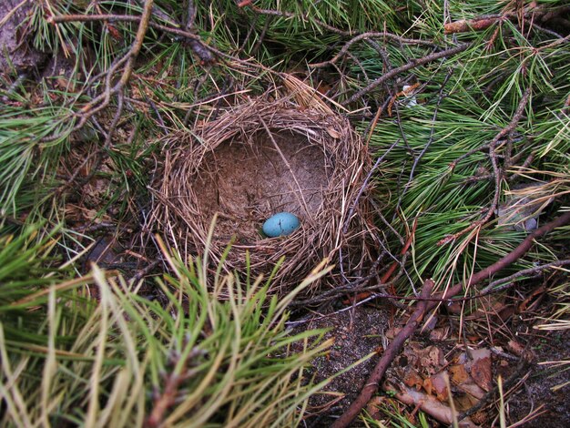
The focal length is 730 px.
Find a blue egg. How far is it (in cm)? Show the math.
Position in the image: (280, 224)
Edge pixels: (263, 229), (298, 219)
Size in the image = √((298 - 263)² + (229 - 219)²) = 36 px
Real size ≈ 2.9 cm
Depth = focal length · real size / size in the image = 730 · 2.9 / 36 = 58.8 cm
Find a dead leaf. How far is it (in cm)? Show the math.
Position in the image: (481, 368)
Edge pixels: (478, 349), (484, 390)
Size in the image = √((484 - 478)² + (390 - 349)²) = 41 px
Real size ≈ 2.8 cm
Depth = focal length · real size / size in the image = 730 · 2.8 / 41 = 49.9 cm
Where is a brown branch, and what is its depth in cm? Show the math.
Position in the image: (432, 304)
Edge pixels: (332, 424), (569, 211)
Size in the image = √((569 - 332)² + (424 - 211)²) = 319 px
Real size ≈ 21.4 cm
Depth = focal length · real size / size in the image = 730 · 21.4 / 319 = 49.0 cm
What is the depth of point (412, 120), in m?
0.580
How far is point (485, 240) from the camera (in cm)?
52.3
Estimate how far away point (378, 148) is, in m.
0.580
